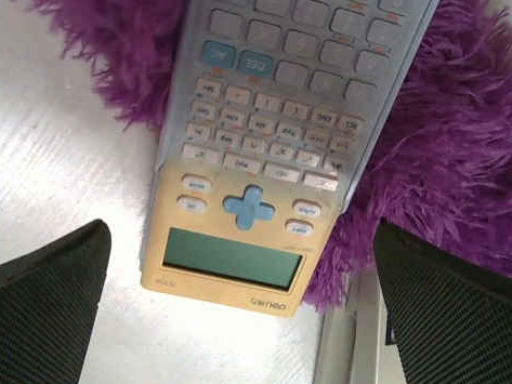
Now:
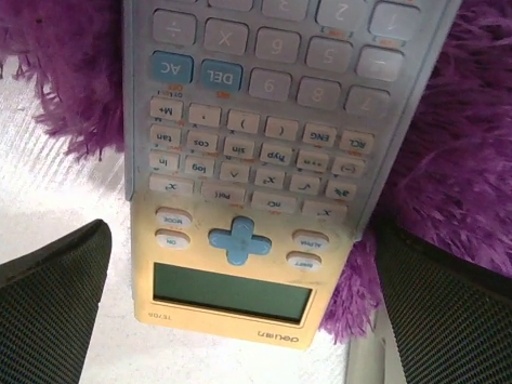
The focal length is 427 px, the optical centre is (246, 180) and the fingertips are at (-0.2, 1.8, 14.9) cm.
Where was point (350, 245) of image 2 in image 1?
[337, 214]
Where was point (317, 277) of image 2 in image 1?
[308, 244]
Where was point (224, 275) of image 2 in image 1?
[230, 241]
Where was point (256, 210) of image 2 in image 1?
[266, 178]
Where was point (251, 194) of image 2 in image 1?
[265, 164]
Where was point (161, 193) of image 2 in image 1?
[191, 160]
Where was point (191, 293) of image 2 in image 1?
[197, 260]
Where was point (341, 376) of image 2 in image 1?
[314, 353]
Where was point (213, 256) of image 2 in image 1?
[224, 221]
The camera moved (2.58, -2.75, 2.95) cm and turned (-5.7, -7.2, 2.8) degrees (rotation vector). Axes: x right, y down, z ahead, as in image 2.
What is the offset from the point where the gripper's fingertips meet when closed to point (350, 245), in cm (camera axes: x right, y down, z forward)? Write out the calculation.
Same point in image 1: (337, 214)
Lens distortion: small
Corrected for the turn = (337, 214) rotated by (5.7, 7.2, -2.8) degrees = (395, 166)
Disparity in y = 166 - 245 = -79 px
Pixels from centre = 166 - 180 = -14 px
Depth = (focal length × move down - pixels from centre × move ahead) / disparity = (427 × (-2.75) - (-14) × 2.95) / (-79) = (-1174.25 - (-41.3)) / (-79) = -1132.95 / (-79) = 14.3 cm
Right of the camera = (x - centre x) × depth / focal length = (350 - 246) × 14.3 / 427 = 3.5 cm
Down from the camera = (y - centre y) × depth / focal length = (245 - 180) × 14.3 / 427 = 2.2 cm
From the fingertips = (right, down, depth) - fingertips = (3.5, 2.2, 14.3) - (-0.2, 1.8, 14.9) = (3.7, 0.4, -0.6) cm
Between the fingers? maybe
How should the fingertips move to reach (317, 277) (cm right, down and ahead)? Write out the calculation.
Same point in image 1: (308, 244)
Lens distortion: small
Corrected for the turn = (308, 244) rotated by (5.7, 7.2, -2.8) degrees = (365, 198)
Disparity in y = 198 - 277 = -79 px
Pixels from centre = 198 - 180 = 18 px
Depth = (focal length × move down - pixels from centre × move ahead) / disparity = (427 × (-2.75) - 18 × 2.95) / (-79) = (-1174.25 - 53.1) / (-79) = -1227.35 / (-79) = 15.5 cm
Right of the camera = (x - centre x) × depth / focal length = (317 - 246) × 15.5 / 427 = 2.6 cm
Down from the camera = (y - centre y) × depth / focal length = (277 - 180) × 15.5 / 427 = 3.5 cm
From the fingertips = (right, down, depth) - fingertips = (2.6, 3.5, 15.5) - (-0.2, 1.8, 14.9) = (2.8, 1.7, 0.6) cm
Between the fingers? maybe
